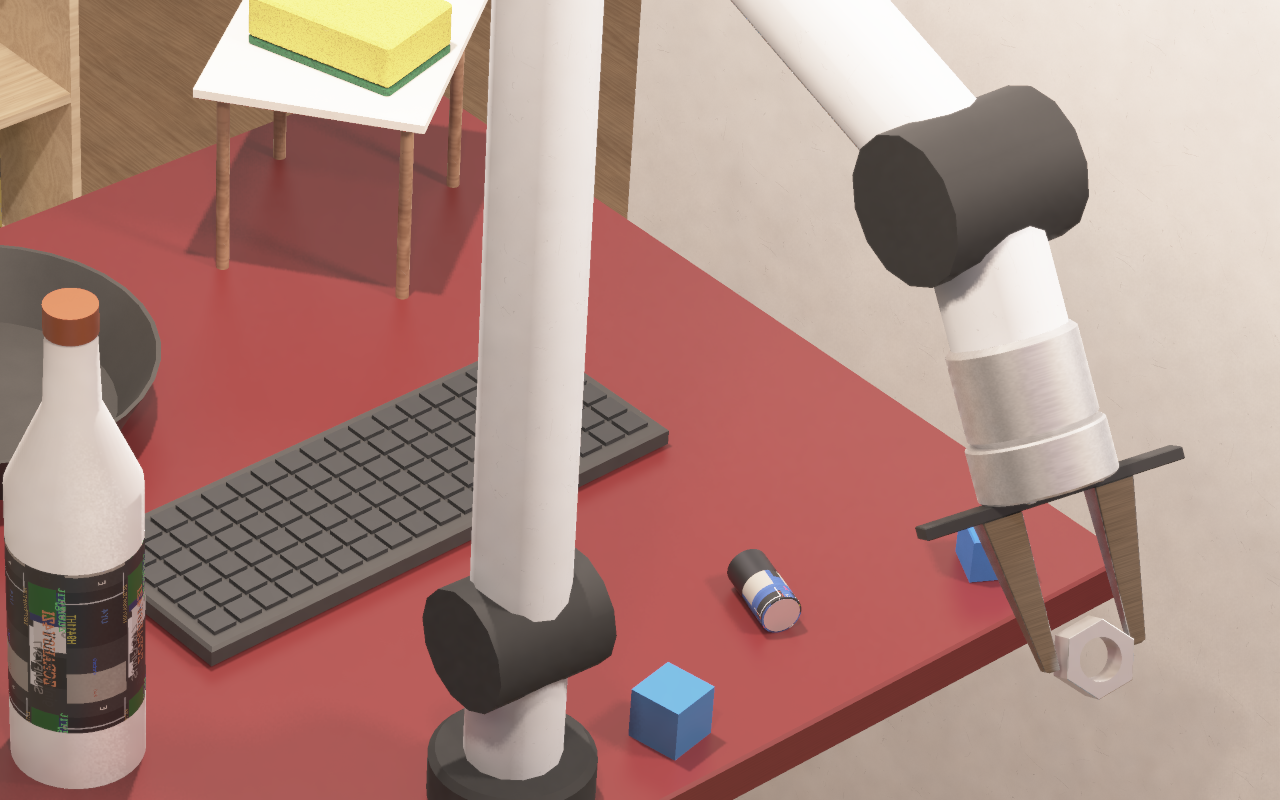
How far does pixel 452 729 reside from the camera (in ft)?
8.445

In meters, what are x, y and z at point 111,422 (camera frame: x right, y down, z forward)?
(-0.283, 0.012, 2.469)

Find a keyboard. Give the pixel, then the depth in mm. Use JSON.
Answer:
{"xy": [342, 513], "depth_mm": 2767}

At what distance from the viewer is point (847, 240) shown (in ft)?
10.770

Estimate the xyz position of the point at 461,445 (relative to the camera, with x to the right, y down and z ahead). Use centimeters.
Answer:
(-10.9, 2.8, 282.6)

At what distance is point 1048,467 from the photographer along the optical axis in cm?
205.7

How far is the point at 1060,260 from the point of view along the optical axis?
311.2cm

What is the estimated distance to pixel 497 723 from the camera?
2.520 m

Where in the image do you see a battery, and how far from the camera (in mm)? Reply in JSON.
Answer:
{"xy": [764, 590], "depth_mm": 2712}

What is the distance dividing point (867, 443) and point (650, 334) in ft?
0.572

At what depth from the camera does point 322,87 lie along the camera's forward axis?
291.7cm

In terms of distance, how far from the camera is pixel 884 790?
11.430 ft

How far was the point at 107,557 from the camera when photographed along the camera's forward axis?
8.144 feet

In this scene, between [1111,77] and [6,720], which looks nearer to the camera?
[6,720]

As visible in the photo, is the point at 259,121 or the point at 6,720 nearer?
the point at 6,720

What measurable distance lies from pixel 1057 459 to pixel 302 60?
996mm

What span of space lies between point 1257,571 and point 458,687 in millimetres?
759

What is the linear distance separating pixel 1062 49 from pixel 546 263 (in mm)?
779

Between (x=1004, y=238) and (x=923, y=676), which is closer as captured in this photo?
(x=1004, y=238)
